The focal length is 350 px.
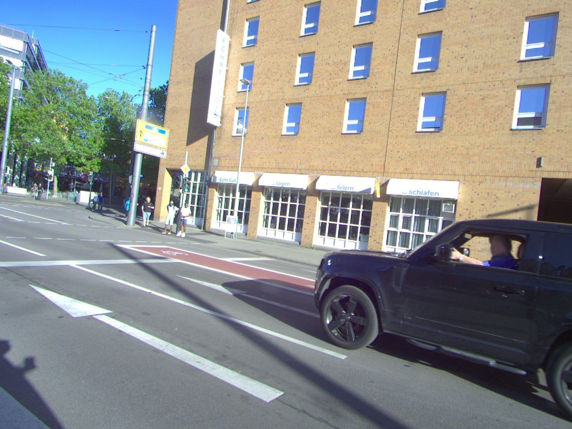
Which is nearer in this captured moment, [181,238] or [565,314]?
[565,314]

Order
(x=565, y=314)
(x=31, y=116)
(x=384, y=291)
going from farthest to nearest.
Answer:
(x=31, y=116) → (x=384, y=291) → (x=565, y=314)

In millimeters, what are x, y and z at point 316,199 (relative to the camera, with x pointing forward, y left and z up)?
(19209, -1657, 772)

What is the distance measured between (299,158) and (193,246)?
26.0ft

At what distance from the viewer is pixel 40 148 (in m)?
53.9

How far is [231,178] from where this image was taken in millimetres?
22193

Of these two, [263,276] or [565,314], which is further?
[263,276]

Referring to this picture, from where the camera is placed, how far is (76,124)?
58.3 metres

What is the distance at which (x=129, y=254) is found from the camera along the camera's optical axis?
10576mm

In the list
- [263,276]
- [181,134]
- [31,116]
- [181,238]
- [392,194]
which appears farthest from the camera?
[31,116]

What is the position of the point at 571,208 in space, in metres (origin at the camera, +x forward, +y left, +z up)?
(22.40, -18.67, 0.39)

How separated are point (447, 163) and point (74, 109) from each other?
59367 mm

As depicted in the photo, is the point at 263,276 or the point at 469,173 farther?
the point at 469,173

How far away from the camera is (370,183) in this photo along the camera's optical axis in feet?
56.8

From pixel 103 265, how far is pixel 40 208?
2332 cm

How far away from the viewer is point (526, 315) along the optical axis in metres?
3.50

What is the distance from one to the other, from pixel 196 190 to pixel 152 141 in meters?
4.31

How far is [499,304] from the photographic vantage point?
145 inches

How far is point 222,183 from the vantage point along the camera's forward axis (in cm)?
2267

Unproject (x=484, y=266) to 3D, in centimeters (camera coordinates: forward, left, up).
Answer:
(385, -221, -56)

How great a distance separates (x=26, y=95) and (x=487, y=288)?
7301 centimetres

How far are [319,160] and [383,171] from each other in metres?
3.72

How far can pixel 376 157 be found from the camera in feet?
57.4
